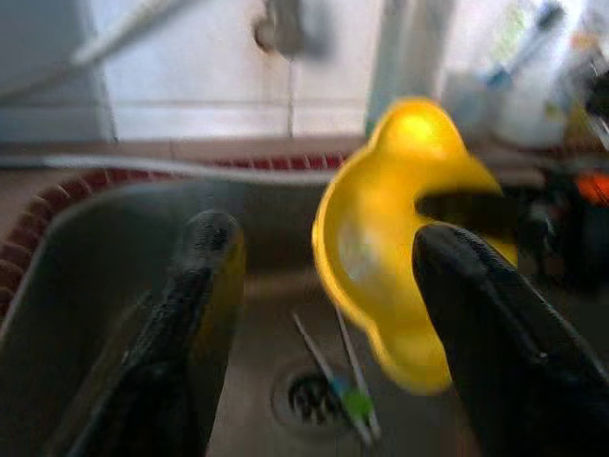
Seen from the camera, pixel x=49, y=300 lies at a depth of 0.257 metres.
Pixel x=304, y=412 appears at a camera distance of 0.341 metres.
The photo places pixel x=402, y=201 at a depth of 0.236 metres.
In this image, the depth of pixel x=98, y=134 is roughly 0.385 metres.
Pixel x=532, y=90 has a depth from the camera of 0.454 metres.
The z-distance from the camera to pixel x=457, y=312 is 0.078 metres.
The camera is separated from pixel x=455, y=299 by 0.079 metres.
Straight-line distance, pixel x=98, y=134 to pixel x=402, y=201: 0.317 metres.
